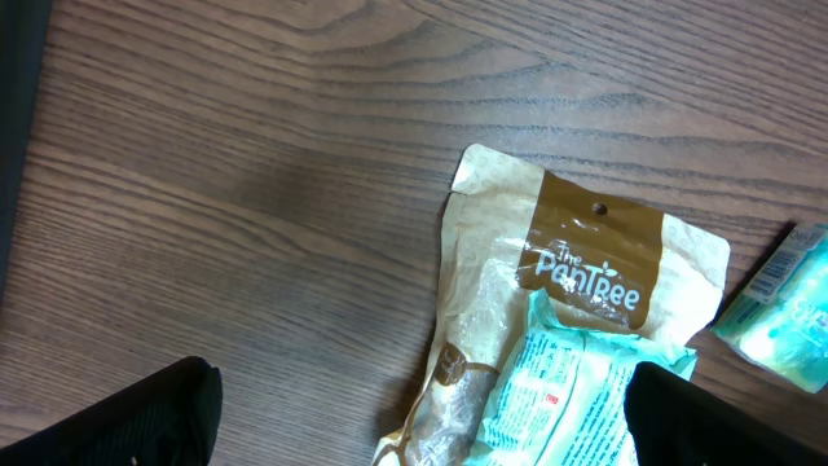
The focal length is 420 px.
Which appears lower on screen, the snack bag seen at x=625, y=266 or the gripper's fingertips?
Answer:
The gripper's fingertips.
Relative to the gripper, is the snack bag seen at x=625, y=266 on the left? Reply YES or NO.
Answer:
NO.
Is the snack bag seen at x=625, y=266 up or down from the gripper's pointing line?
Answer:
Down.
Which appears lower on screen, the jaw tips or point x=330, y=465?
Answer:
Point x=330, y=465.
